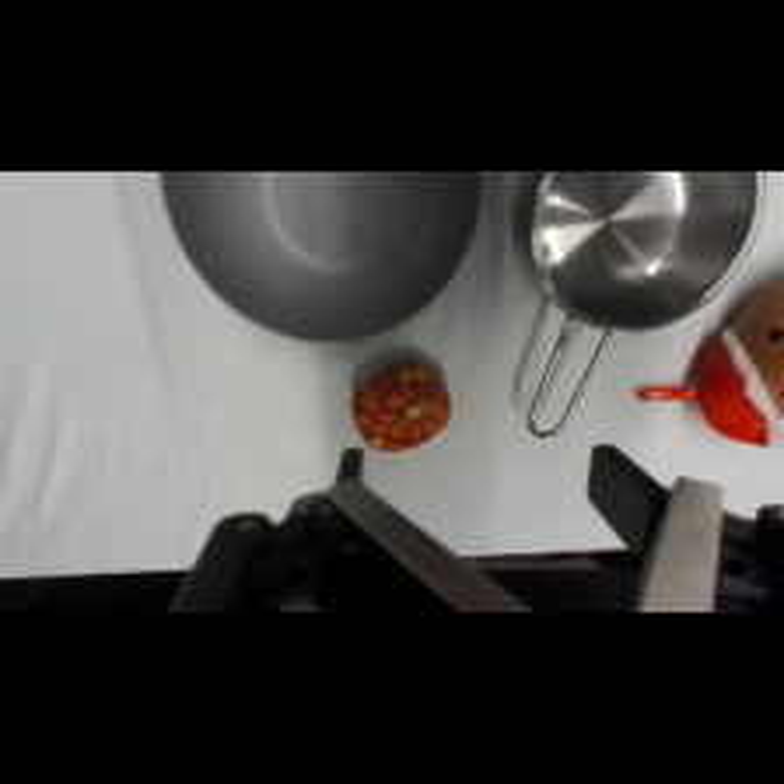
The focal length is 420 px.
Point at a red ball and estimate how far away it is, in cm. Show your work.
Location: (400, 404)
Endpoints: (355, 421), (444, 391)
Apparent size = sqrt((444 - 355)**2 + (421 - 391)**2) = 94 px
Actual size ~ 6.7 cm
Depth = focal length * actual size / apparent size = 420 * 6.7 / 94 = 29.9 cm
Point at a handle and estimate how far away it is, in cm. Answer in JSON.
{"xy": [565, 372], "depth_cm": 33.3}
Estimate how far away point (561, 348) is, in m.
0.312
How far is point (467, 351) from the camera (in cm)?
32.6
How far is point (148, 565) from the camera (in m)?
0.397
